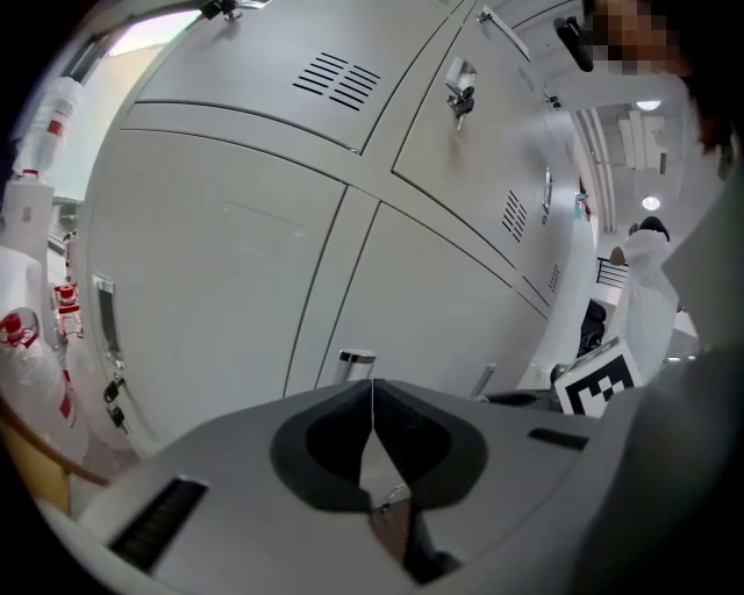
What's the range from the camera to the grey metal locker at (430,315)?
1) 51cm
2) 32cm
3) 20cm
3
